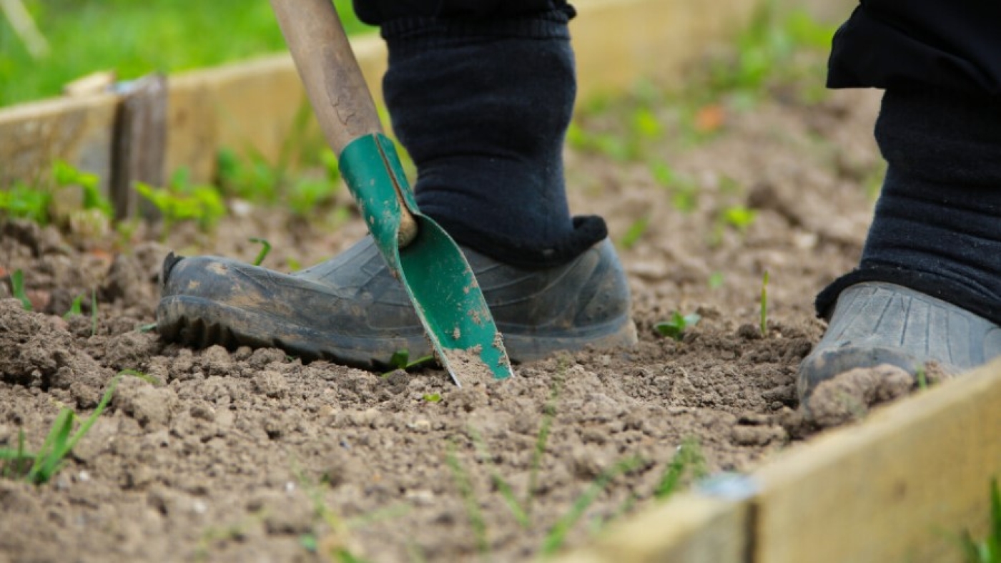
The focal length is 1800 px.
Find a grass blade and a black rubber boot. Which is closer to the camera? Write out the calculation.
Grass blade: pixel (540, 446), depth ≈ 91.0 cm
Black rubber boot: pixel (385, 310), depth ≈ 110.2 cm
Depths: 91.0 < 110.2
Answer: grass blade
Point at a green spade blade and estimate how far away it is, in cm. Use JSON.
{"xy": [425, 262], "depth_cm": 108.6}
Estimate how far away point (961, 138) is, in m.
1.023
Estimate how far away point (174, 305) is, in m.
1.071
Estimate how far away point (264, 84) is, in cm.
165.0
